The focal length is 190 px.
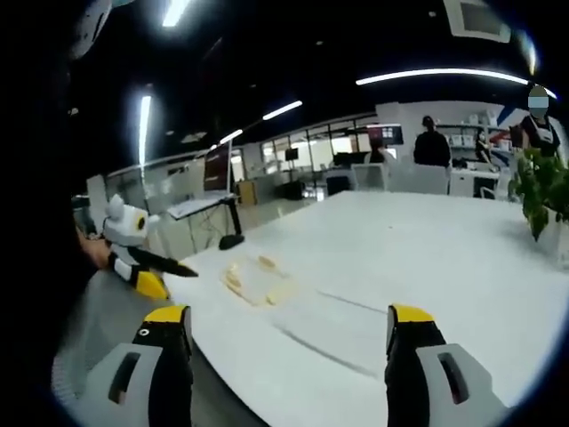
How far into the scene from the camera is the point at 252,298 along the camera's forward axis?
339mm

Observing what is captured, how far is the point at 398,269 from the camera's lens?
33.7 cm

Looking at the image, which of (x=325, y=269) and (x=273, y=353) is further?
(x=325, y=269)

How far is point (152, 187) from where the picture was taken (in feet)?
13.85

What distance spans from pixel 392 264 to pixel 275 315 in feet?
0.89

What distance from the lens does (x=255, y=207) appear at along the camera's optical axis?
4913mm

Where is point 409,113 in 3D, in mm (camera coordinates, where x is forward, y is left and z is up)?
(3800, -3367, 2937)

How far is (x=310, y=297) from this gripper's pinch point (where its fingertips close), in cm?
21.4

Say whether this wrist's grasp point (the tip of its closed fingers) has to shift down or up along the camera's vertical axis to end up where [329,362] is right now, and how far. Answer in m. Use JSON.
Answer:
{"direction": "down", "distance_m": 0.127}

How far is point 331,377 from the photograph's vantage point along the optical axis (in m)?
0.16

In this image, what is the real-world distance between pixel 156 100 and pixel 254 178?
3.33m

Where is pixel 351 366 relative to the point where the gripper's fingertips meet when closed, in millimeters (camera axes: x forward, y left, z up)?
(42, -67, -127)

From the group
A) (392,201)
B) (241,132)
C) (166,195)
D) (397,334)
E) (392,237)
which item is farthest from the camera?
(241,132)

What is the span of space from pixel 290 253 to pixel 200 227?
760 mm

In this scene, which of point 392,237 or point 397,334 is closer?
point 397,334

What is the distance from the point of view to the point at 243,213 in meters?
4.45

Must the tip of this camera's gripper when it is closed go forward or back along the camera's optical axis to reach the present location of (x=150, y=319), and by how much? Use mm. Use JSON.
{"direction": "back", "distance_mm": 58}

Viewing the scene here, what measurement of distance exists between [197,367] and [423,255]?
0.50 metres

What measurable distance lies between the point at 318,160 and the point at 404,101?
3.23m

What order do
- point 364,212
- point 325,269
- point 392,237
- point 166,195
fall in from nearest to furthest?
point 325,269 → point 392,237 → point 364,212 → point 166,195

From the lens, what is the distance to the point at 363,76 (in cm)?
301.6

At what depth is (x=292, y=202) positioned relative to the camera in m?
4.85

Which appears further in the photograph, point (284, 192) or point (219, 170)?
point (284, 192)

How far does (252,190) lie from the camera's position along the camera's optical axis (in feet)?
16.35

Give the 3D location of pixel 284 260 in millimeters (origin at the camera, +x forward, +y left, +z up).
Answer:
(478, 10, -105)

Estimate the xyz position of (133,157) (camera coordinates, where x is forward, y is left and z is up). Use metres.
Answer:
(3.625, 4.176, 1.692)

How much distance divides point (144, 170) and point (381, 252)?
5.74m
